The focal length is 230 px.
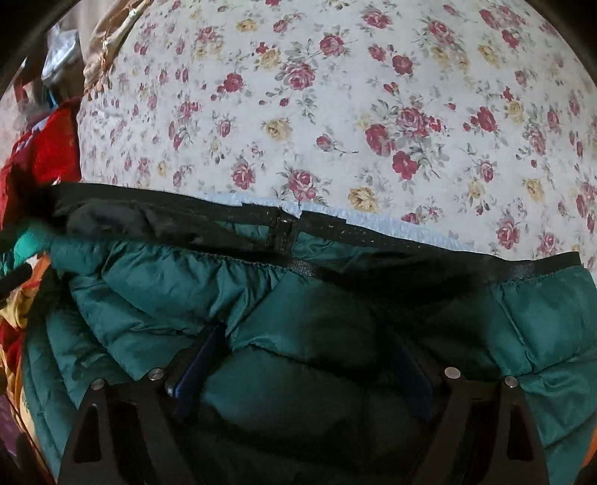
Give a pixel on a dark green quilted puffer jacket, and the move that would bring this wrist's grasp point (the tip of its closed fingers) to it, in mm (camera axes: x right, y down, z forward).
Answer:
(179,284), offset (-99, -21, 38)

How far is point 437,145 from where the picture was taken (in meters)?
0.149

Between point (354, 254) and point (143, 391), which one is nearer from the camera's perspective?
point (143, 391)

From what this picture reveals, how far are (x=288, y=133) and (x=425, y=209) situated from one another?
0.451ft

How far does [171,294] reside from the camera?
167mm

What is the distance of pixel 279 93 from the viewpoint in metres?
0.175

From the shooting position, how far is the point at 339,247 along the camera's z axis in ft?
0.544

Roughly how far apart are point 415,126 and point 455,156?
4.2 cm

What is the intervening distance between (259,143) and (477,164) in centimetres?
20.3

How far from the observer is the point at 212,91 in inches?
7.57

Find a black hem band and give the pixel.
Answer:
[372,235]

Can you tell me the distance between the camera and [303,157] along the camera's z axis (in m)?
0.189

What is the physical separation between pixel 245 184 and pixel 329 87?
0.409 feet

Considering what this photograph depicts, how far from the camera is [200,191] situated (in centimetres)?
23.4

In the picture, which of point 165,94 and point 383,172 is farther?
point 165,94

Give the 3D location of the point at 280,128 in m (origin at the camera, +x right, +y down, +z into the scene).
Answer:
(-0.019, -0.127, 0.188)

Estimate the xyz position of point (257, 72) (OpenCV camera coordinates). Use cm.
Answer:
(-4.4, -19.6, 17.1)

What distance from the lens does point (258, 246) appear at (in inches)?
7.14

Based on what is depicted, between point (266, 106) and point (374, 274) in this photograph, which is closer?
point (374, 274)
